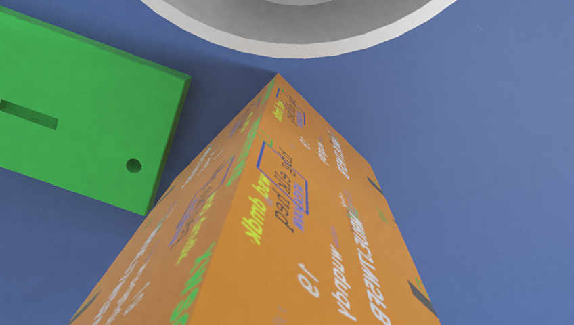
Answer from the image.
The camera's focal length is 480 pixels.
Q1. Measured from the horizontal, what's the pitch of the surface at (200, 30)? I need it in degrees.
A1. 0

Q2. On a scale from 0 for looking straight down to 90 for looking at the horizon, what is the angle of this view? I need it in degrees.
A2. 18

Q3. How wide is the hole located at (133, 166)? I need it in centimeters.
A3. 0.7

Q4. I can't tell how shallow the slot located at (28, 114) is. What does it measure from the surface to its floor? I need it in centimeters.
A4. 0.5

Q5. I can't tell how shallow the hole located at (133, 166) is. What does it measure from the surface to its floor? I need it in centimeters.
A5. 0.9

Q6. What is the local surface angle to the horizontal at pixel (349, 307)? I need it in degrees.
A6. 90

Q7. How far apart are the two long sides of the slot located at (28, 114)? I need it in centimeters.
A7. 0.5

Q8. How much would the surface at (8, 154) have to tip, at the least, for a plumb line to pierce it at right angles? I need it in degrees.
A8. 0

